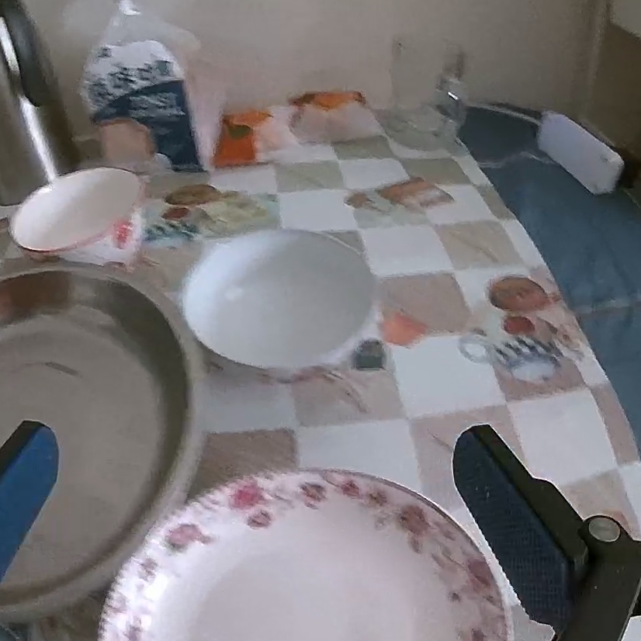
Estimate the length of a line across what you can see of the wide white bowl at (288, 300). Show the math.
True size ≈ 11.3 cm
Edge pixels: (183, 292), (373, 307)
Size in the image = sqrt((373 - 183)^2 + (307 - 292)^2) = 191 px
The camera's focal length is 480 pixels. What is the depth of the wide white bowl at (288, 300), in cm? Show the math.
Depth = focal length * true size / size in the image = 480 * 11.3 / 191 = 28.4 cm
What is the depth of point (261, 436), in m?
0.268
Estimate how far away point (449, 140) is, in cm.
48.7
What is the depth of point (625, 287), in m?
0.314
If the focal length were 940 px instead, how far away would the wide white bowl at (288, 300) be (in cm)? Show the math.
Depth = focal length * true size / size in the image = 940 * 11.3 / 191 = 55.6 cm
